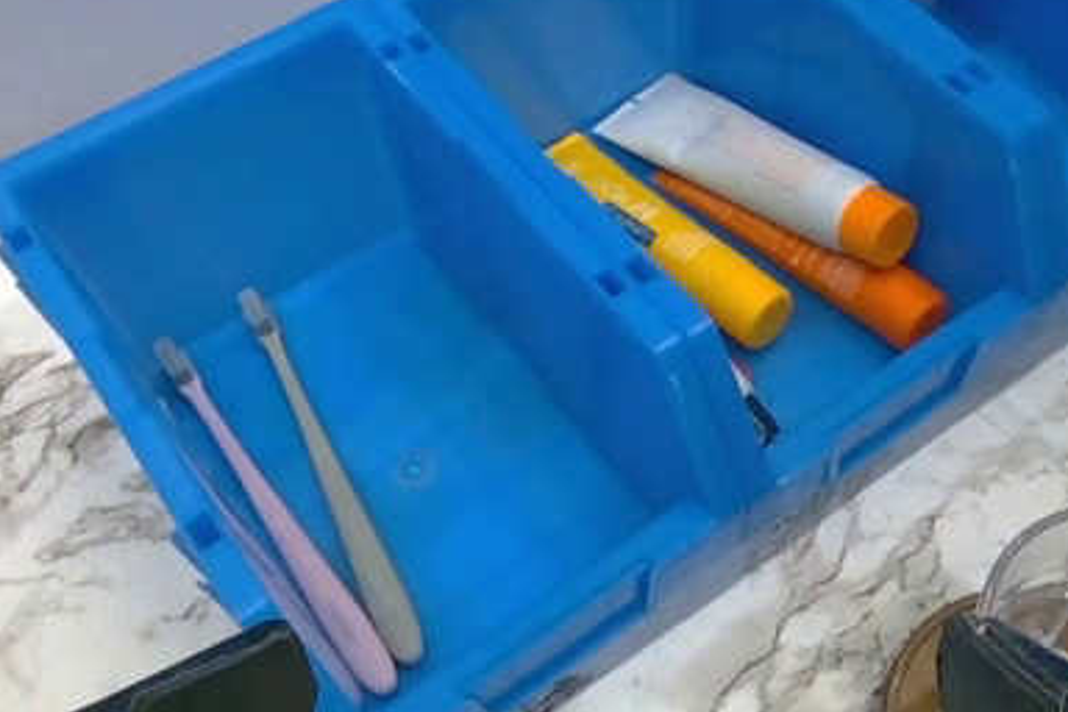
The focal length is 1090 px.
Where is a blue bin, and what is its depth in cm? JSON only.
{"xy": [502, 387], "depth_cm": 45.0}
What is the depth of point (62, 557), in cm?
42.0
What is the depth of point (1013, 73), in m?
0.543
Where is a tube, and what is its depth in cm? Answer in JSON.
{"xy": [674, 123], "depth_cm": 49.5}
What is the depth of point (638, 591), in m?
0.372
